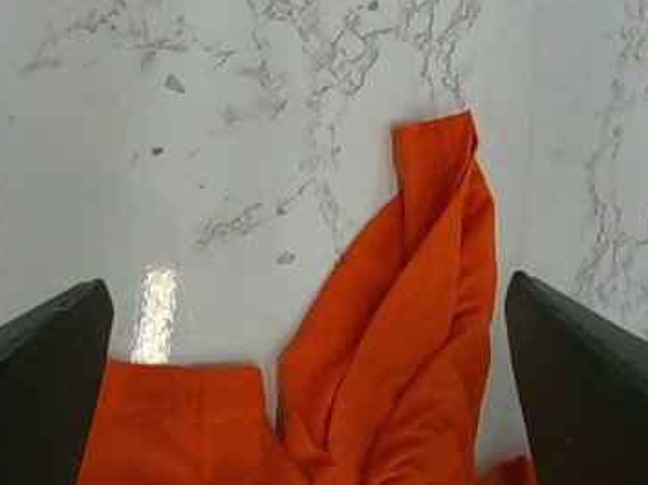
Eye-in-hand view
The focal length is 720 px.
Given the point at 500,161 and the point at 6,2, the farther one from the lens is the point at 500,161.
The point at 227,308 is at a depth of 35.9 centimeters.
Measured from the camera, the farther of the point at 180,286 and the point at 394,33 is the point at 394,33.
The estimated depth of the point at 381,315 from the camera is 38.5 centimeters.
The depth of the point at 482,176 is 42.4 centimeters.
